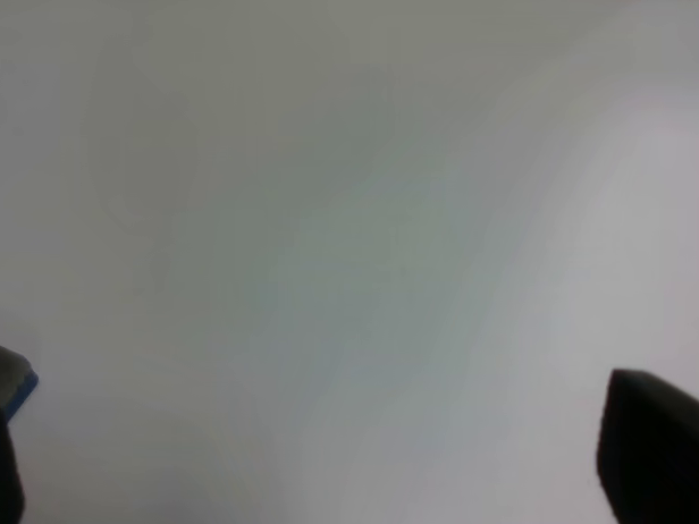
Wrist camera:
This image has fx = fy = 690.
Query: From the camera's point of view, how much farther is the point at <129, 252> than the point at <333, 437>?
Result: 2.9 in.
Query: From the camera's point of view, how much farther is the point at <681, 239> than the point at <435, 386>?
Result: 2.5 in.
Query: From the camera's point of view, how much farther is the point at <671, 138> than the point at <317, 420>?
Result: 5.0 in.
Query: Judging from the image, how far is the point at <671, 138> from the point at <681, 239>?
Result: 3.7 in.
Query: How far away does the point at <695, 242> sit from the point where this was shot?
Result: 18.3 in.
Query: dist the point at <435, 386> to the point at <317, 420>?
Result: 2.8 in.
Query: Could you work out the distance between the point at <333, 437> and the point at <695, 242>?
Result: 10.8 in.
